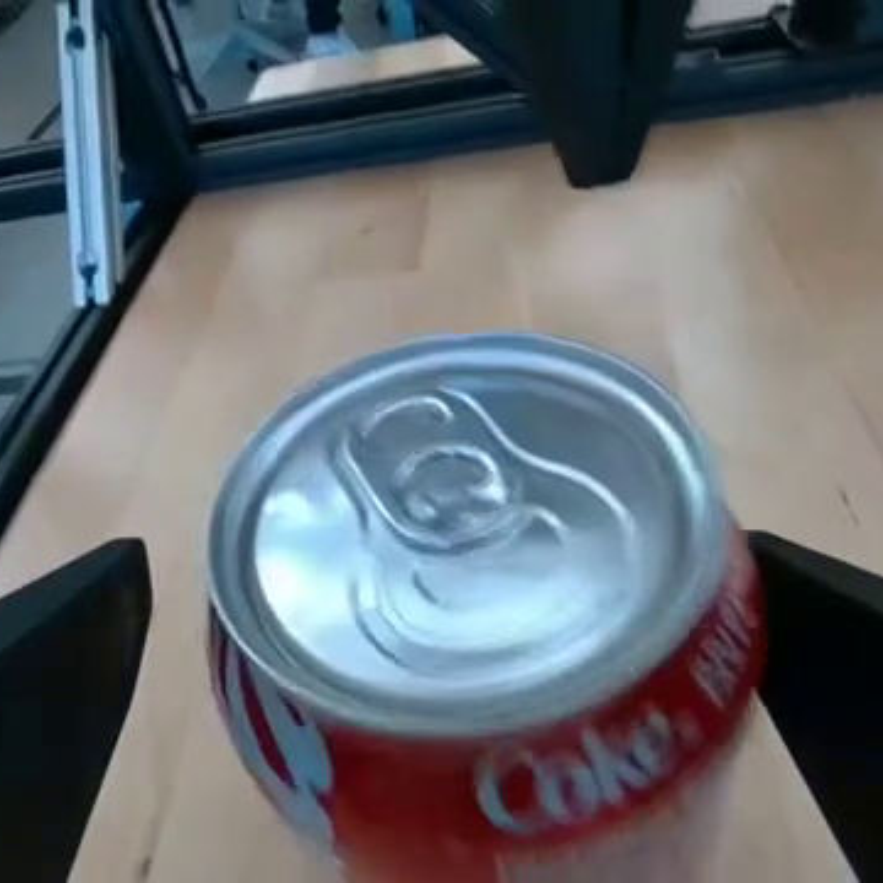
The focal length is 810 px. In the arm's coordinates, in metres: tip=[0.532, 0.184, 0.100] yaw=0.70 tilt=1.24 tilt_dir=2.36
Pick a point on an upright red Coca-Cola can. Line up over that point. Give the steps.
Upright red Coca-Cola can: pixel (484, 616)
Going straight down, the gripper lands at: (434, 581)
Offset right in the picture ≈ 0.007 m
Offset up in the picture ≈ -0.021 m
Picture right, in the arm's axes = (cos(yaw), sin(yaw)) = (cos(0.70), sin(0.70)) = (0.765, 0.644)
Picture up, in the arm's axes = (-sin(yaw), cos(yaw)) = (-0.644, 0.765)
Move = offset right * picture right + offset up * picture up = 0.007 * (0.765, 0.644) + (-0.021) * (-0.644, 0.765) = (0.019, -0.012) m
Target = tip + move = (0.532, 0.184) + (0.019, -0.012) = (0.551, 0.172) m
Distance to move = sqrt(0.019^2 + (-0.012)^2) = 0.022 m
Lined up to begin with (within 0.02 m)? 0.022 >= 0.02, so no
